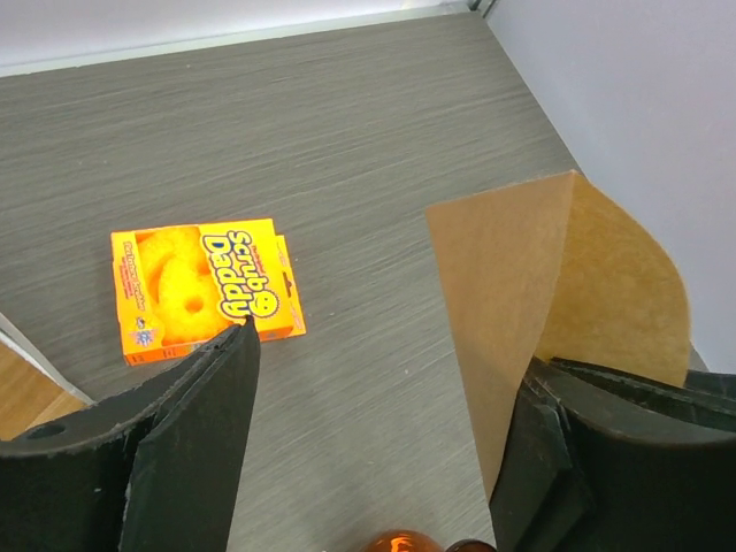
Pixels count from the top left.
Question: How far left or right of the fingertips is the orange sponge box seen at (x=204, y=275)?
A: left by 139 mm B: right by 139 mm
Answer: A

Question: By how much should the gripper move forward to bring its tips level with the orange sponge box?
A: 124 mm B: 416 mm C: 186 mm D: 278 mm
Answer: C

